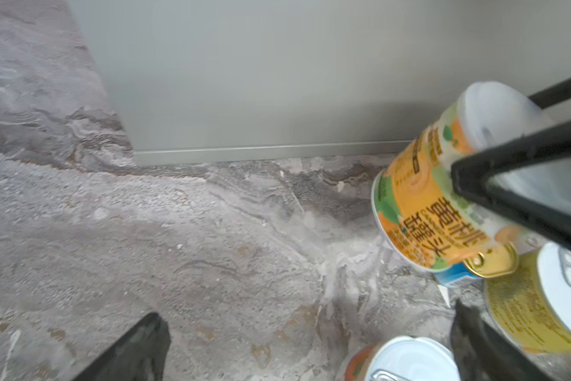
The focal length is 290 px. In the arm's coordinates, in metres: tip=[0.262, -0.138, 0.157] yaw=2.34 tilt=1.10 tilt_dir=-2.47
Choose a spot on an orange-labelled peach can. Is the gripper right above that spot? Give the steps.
Orange-labelled peach can: at (430, 196)
Spot straight below the gripper: (266, 358)
Offset right in the image ≈ 0.070 m
Offset up in the image ≈ 0.060 m
Image right, in the arm's axes = (cos(yaw), sin(yaw)) = (cos(2.34), sin(2.34)) = (-0.696, 0.718)
Image up, in the arm's axes = (-sin(yaw), cos(yaw)) = (-0.718, -0.696)
Move = offset right · image right + offset up · image up = 0.070 · (-0.696, 0.718) + 0.060 · (-0.718, -0.696) = (-0.092, 0.009) m
Target = tip + move = (0.262, -0.138) + (-0.092, 0.009) = (0.170, -0.129) m
Length of the move = √((-0.092)² + 0.009²) = 0.092 m
Lined up (within 0.02 m)? 0.092 ≥ 0.02, so no
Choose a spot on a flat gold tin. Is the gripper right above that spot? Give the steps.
Flat gold tin: at (492, 262)
Spot straight below the gripper: (266, 358)
Offset right in the image ≈ 0.174 m
Offset up in the image ≈ 0.058 m
Image right, in the arm's axes = (cos(yaw), sin(yaw)) = (cos(2.34), sin(2.34)) = (-0.696, 0.718)
Image up, in the arm's axes = (-sin(yaw), cos(yaw)) = (-0.718, -0.696)
Move = offset right · image right + offset up · image up = 0.174 · (-0.696, 0.718) + 0.058 · (-0.718, -0.696) = (-0.163, 0.085) m
Target = tip + move = (0.262, -0.138) + (-0.163, 0.085) = (0.099, -0.053) m
Length of the move = √((-0.163)² + 0.085²) = 0.184 m
Lined up (within 0.02 m)? 0.184 ≥ 0.02, so no
